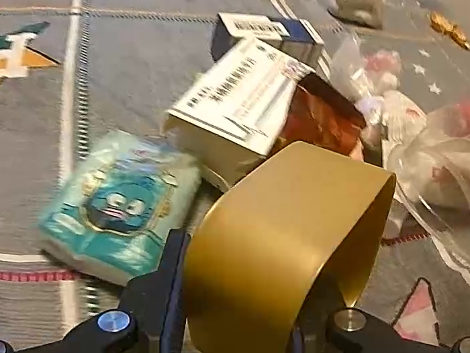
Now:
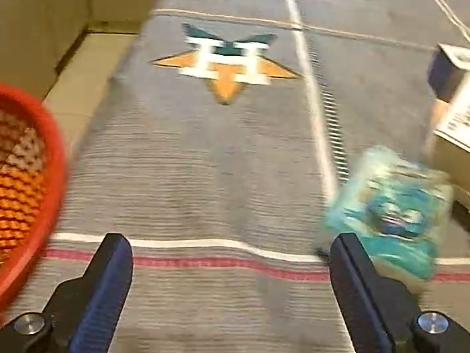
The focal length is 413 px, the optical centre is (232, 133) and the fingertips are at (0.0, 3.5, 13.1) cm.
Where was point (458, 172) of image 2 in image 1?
[205, 152]
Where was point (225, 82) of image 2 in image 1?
out of view
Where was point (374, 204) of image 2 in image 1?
[97, 196]
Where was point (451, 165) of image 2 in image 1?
[196, 145]
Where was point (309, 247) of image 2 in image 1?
[32, 246]
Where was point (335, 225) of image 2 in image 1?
[44, 223]
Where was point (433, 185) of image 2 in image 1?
[166, 171]
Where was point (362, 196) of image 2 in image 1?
[85, 189]
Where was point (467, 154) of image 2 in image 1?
[205, 132]
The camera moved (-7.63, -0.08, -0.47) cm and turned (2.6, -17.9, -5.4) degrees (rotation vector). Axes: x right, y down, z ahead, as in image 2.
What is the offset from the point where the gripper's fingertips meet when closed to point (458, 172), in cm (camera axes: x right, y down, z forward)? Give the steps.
Same point in image 1: (205, 152)
Lens distortion: too large to triangulate
Depth by eye ≈ 19.8 cm
Right of the camera ≈ 12.2 cm
Down from the camera ≈ 2.1 cm
Offset = (right, down, depth) - fingertips = (12.2, 2.1, 19.8) - (0.0, 3.5, 13.1) = (12.2, -1.4, 6.7) cm
Between the fingers? no
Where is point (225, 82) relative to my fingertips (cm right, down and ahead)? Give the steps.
Same point in image 1: out of view, so can't triangulate
Depth by eye ≈ 28.3 cm
Right of the camera = (x - centre x) × depth / focal length = (225 - 232) × 28.3 / 413 = -0.5 cm
Down from the camera = (y - centre y) × depth / focal length = (82 - 133) × 28.3 / 413 = -3.5 cm
Offset = (right, down, depth) - fingertips = (-0.5, -3.5, 28.3) - (0.0, 3.5, 13.1) = (-0.5, -7.0, 15.2) cm
Between the fingers? no
